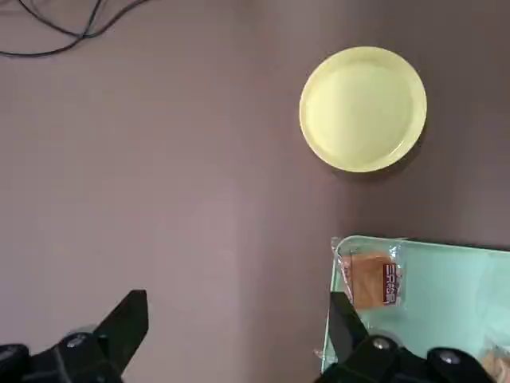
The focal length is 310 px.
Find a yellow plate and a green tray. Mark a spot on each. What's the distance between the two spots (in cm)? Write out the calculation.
Yellow plate: pixel (363, 101), depth: about 47.7 cm
Green tray: pixel (456, 305), depth: about 48.4 cm
Offset across the image: about 35.2 cm
Depth offset = 48.4 - 47.7 = 0.7 cm
Total distance = sqrt(offset across the image^2 + depth offset^2) = sqrt(35.2^2 + 0.7^2) = 35.2 cm
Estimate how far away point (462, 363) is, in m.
0.09
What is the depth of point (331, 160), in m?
0.48
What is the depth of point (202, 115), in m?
0.52
